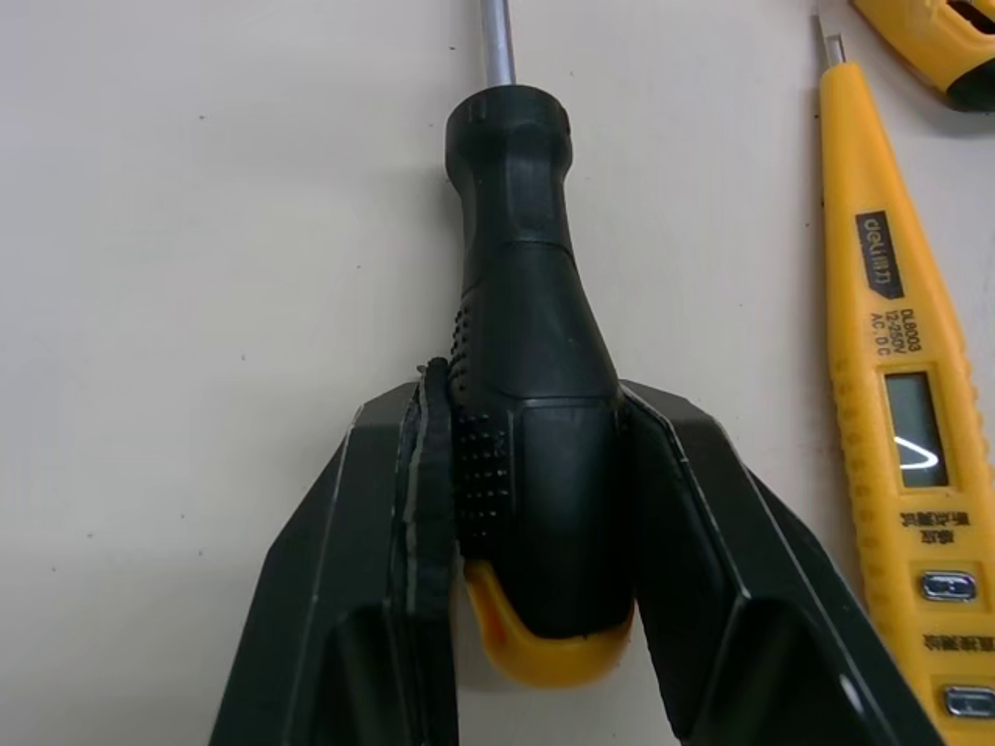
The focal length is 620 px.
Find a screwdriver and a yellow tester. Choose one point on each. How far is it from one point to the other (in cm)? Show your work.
Screwdriver: pixel (534, 381), depth ≈ 8.0 cm
Yellow tester: pixel (910, 420), depth ≈ 9.6 cm
Offset across the image ≈ 6.1 cm
Depth offset = 9.6 - 8.0 = 1.6 cm
Distance = √(offset across the image² + depth offset²) = √(6.1² + 1.6²) = 6.3 cm
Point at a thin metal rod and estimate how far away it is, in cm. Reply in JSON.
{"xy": [499, 55], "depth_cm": 11.4}
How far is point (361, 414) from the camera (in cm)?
7.8
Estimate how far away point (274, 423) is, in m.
0.10
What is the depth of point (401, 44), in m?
0.12
